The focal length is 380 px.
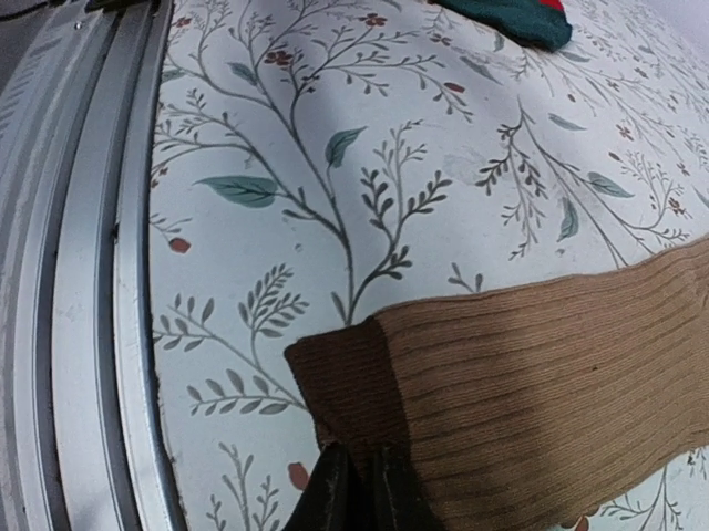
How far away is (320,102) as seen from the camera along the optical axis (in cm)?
16.6

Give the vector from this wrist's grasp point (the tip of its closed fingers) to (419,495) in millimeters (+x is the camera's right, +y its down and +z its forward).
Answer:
(11, -5, -27)

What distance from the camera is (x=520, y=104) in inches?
7.22

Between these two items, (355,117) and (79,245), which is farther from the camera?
(355,117)

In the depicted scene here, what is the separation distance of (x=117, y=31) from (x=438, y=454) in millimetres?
310

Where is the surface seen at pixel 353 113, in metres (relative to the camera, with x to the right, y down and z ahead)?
(-0.001, -0.069, 0.164)

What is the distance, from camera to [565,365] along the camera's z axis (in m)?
0.112

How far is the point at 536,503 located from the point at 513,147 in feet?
0.494

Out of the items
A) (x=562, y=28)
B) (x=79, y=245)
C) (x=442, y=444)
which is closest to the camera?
(x=442, y=444)

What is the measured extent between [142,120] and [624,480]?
0.253m

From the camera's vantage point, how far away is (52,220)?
0.411 feet

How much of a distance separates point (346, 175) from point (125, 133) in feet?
0.362

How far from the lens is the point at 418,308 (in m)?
0.118

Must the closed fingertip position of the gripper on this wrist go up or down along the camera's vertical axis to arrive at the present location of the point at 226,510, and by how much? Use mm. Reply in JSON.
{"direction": "down", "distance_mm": 19}

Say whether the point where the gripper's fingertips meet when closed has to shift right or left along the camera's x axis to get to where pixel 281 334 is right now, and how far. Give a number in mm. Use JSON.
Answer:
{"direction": "left", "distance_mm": 25}

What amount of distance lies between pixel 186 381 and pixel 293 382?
0.034 meters

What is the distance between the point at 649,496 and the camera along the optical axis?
94mm

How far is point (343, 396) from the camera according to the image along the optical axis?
103mm

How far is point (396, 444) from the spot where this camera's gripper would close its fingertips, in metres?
0.011

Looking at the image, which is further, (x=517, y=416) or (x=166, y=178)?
(x=166, y=178)

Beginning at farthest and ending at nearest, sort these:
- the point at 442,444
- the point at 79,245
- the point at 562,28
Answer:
the point at 562,28
the point at 79,245
the point at 442,444

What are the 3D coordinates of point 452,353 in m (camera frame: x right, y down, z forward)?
(0.029, 0.028, 0.111)

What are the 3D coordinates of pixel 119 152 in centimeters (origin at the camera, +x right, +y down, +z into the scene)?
(-10.9, -5.1, 14.5)

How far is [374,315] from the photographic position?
116 mm

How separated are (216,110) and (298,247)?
0.086 metres

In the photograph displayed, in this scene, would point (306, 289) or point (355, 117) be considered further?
point (355, 117)

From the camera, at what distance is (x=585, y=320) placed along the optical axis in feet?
0.395
